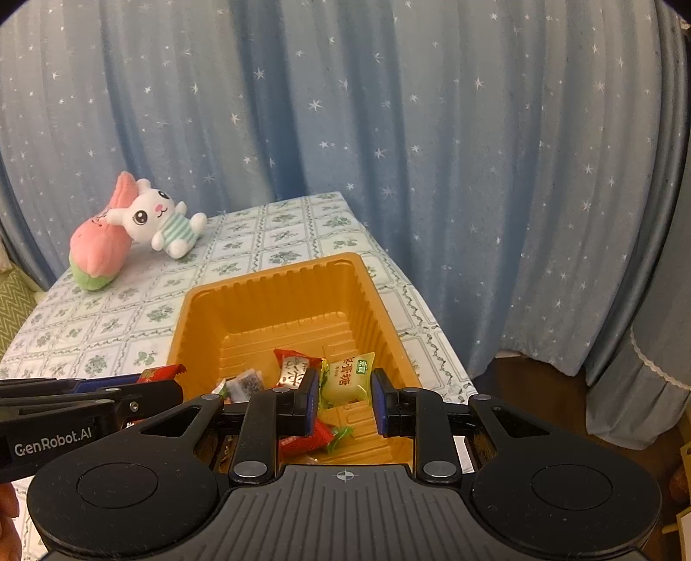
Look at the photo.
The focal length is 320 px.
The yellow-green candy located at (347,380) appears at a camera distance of 13 cm.
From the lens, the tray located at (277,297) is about 38 cm away.
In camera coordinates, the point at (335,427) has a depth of 26 cm.
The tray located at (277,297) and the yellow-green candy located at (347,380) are 26 cm apart.
